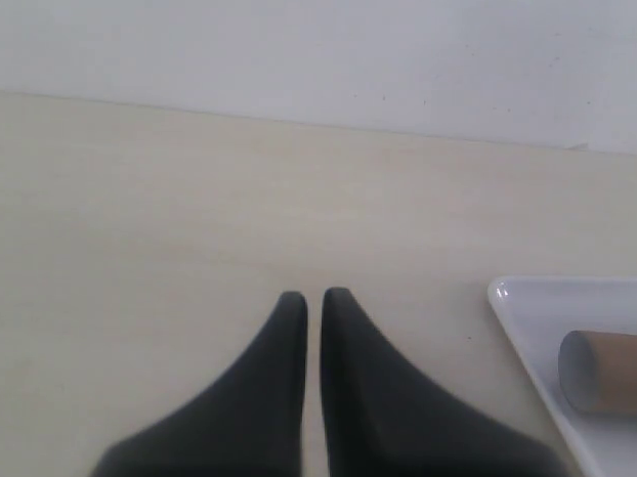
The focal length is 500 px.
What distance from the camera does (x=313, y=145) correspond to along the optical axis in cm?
61.9

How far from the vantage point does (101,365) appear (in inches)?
12.77

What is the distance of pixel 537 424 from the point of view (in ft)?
1.051

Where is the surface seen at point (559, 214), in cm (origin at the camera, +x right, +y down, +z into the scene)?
(25.2, -2.6, 53.3)

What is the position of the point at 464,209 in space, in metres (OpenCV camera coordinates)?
(0.151, -0.030, 0.524)

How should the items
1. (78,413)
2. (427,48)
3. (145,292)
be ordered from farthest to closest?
(427,48) > (145,292) > (78,413)

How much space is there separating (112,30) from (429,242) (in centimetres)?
45.7

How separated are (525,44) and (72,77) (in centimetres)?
56.5

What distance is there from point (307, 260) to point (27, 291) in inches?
8.34

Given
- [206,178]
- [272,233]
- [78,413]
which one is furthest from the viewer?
[206,178]

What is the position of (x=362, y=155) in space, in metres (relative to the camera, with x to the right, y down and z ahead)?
(0.053, -0.102, 0.609)

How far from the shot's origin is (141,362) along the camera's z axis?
1.079ft

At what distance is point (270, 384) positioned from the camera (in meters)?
0.076

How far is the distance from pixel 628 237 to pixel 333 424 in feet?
1.668

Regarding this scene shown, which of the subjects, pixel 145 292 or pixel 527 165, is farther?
pixel 527 165

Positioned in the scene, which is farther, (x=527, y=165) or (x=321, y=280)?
(x=527, y=165)

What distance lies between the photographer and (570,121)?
0.654 meters

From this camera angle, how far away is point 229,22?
0.594 m

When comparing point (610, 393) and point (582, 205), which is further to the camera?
point (582, 205)

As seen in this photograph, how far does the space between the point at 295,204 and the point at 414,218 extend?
11.9 centimetres

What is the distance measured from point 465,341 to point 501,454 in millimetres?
330

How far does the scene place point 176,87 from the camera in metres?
0.643

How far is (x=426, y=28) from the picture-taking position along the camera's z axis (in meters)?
0.590
